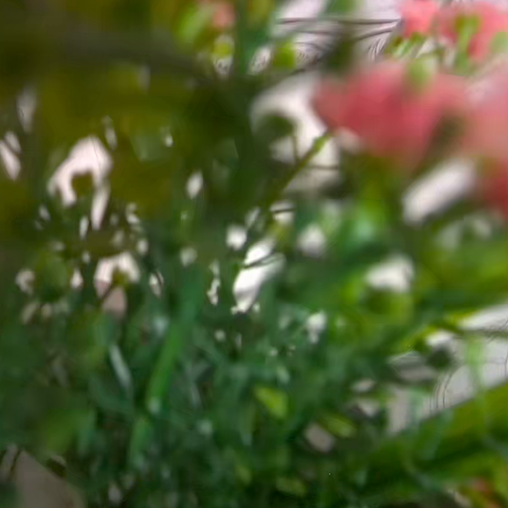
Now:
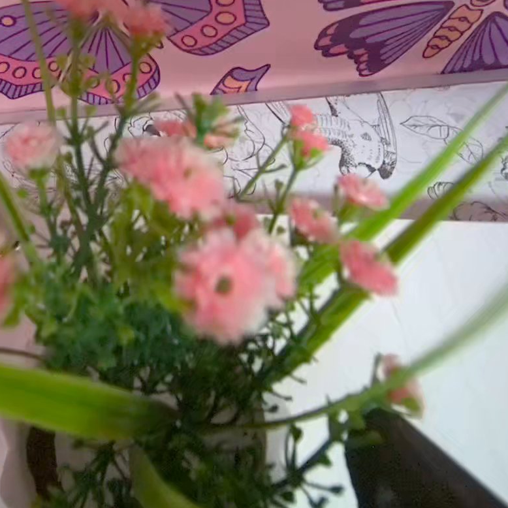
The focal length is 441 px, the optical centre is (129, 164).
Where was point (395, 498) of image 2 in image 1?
on the gripper
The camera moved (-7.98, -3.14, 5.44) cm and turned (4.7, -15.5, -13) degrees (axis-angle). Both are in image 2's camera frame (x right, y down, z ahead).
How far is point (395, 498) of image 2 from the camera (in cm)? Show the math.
Match in image 1: it moves with the camera, so can't triangulate
Depth ≈ 8.4 cm
